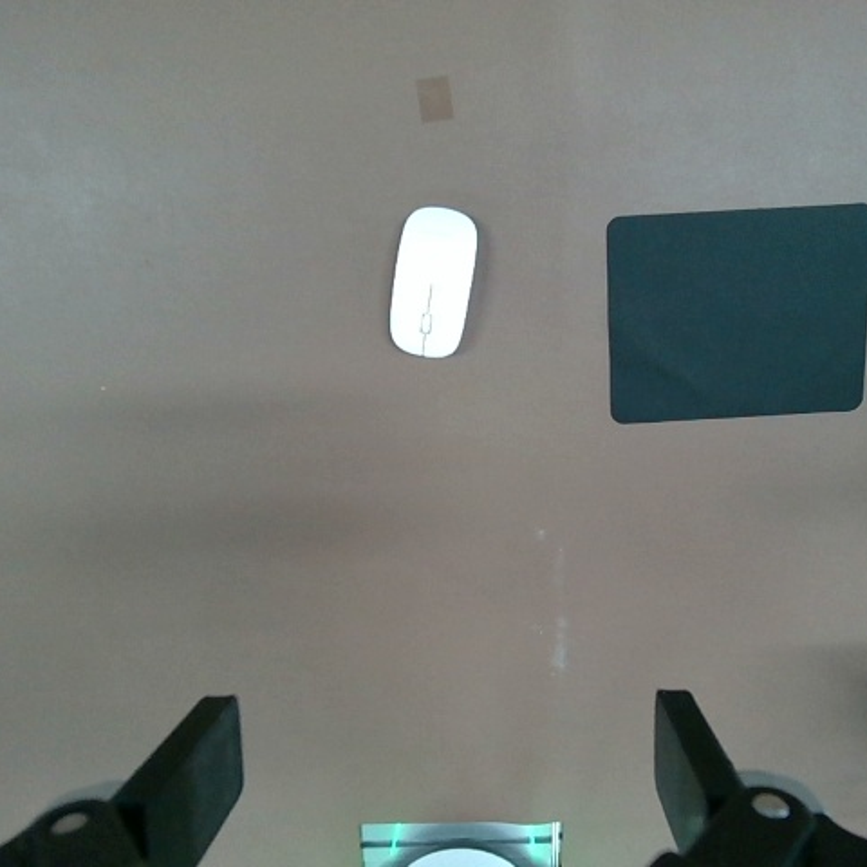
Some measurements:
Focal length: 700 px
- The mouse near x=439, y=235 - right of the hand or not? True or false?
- False
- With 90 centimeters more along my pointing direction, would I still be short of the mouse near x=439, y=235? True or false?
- False
